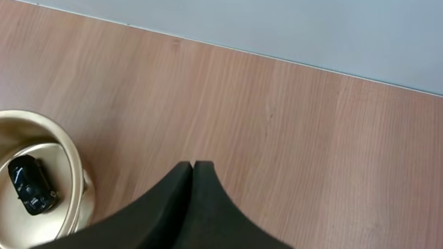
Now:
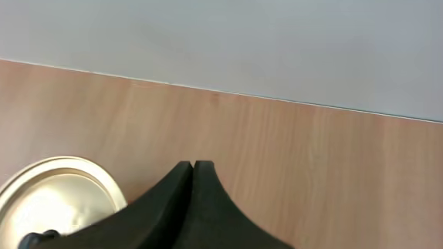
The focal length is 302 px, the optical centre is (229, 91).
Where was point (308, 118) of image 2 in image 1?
[268, 71]
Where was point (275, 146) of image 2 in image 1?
[233, 97]
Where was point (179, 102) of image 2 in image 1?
[136, 47]
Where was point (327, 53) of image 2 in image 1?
[292, 2]
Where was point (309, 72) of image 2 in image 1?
[273, 22]
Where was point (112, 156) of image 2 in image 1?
[61, 98]
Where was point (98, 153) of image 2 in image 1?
[45, 94]
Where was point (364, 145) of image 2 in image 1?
[319, 101]
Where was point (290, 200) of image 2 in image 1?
[243, 150]
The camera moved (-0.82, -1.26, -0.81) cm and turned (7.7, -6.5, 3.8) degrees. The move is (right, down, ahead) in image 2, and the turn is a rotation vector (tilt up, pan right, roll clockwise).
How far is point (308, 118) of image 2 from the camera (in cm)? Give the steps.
Same point in image 1: (268, 71)
Lens distortion: small
With the camera's turn undone = (268, 71) rotated by (-7.7, 6.5, -3.8) degrees = (303, 108)
Shift in y = 108 - 118 = -10 px
Pixels from centre = 108 - 91 = 17 px
Depth = (focal length × move down - pixels from centre × move ahead) / shift = (302 × (-1.26) - 17 × (-0.81)) / (-10) = (-380.52 - (-13.77)) / (-10) = -366.75 / (-10) = 36.7 cm
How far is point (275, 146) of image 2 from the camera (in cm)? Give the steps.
Same point in image 1: (233, 97)
Lens distortion: small
With the camera's turn undone = (233, 97) rotated by (-7.7, 6.5, -3.8) degrees = (270, 137)
Shift in y = 137 - 146 = -9 px, too small to triangulate
Depth by eye ≈ 36.6 cm
